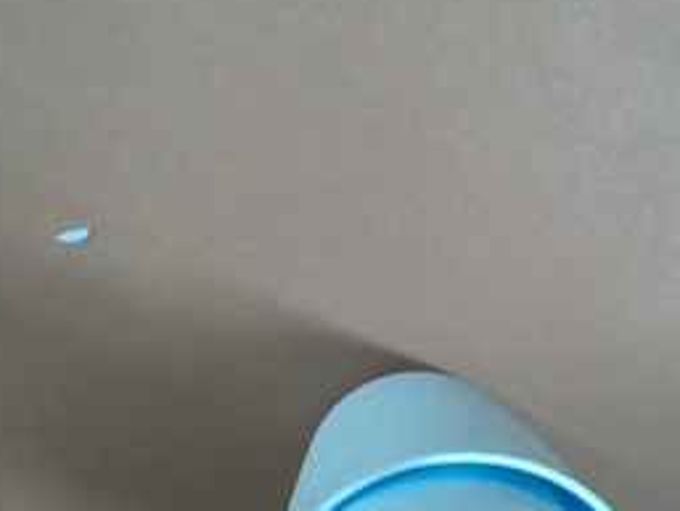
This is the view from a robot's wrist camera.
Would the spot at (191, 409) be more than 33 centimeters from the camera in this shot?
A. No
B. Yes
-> A
